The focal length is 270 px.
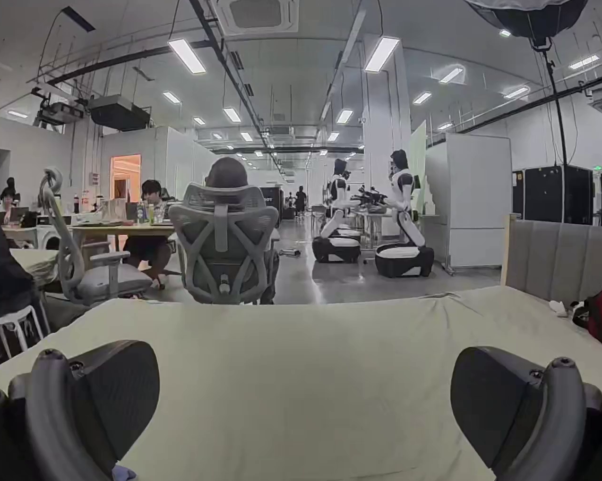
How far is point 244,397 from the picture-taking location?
0.55 m

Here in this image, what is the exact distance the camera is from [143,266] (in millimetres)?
2537

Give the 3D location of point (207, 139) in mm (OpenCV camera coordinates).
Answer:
(-2870, -3049, 7464)

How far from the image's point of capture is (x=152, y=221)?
2067 millimetres

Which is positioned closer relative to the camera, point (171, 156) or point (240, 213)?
point (240, 213)

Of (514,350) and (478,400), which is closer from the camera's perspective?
(478,400)

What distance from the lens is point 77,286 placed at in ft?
4.18

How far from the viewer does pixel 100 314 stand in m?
0.89

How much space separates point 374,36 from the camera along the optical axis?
4.84 m

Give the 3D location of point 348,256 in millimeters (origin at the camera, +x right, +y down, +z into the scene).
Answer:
(694, 238, 3861)

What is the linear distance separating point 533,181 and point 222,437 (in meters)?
4.97

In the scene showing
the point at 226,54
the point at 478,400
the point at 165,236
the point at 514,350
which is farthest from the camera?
the point at 226,54

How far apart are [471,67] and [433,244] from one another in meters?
5.92

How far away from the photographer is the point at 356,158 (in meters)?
7.43

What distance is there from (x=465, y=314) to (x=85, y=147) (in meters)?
8.09

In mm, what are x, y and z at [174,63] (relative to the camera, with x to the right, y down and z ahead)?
(-3198, -4340, 5254)

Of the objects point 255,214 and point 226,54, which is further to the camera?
point 226,54

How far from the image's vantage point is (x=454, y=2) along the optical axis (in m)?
3.17

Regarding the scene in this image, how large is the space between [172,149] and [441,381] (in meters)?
7.19

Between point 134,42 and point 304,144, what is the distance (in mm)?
5573

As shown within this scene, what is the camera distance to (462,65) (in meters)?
5.44

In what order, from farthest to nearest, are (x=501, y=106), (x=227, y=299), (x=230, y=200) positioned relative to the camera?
(x=501, y=106), (x=227, y=299), (x=230, y=200)

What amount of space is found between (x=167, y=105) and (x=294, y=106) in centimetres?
400.7
